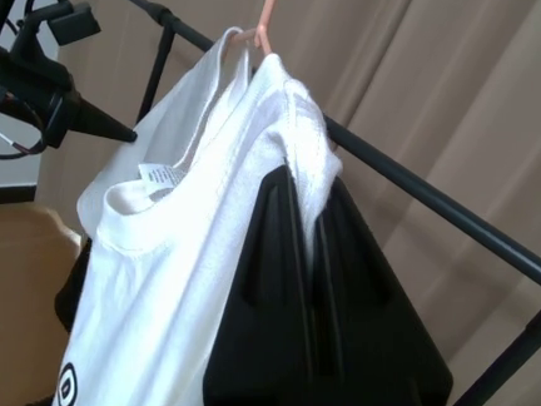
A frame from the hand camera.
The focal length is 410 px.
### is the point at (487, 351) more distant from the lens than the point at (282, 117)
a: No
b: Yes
b

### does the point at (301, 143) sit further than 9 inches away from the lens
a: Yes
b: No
b

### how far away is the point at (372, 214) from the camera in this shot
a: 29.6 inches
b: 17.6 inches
a

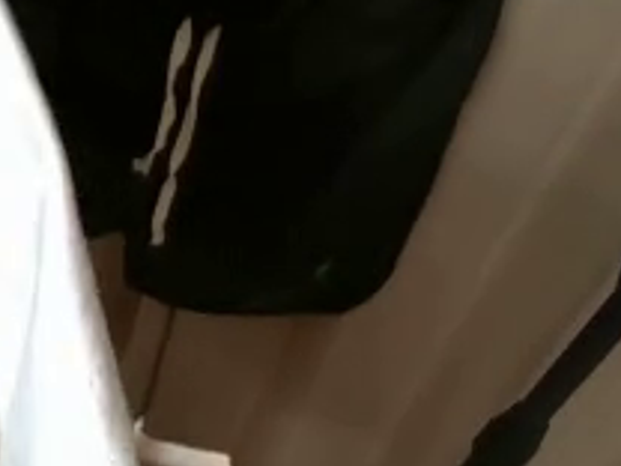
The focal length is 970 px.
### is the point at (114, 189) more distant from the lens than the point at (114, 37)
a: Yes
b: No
a

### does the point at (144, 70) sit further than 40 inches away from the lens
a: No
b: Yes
a

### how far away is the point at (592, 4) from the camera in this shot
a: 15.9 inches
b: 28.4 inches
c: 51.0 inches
b

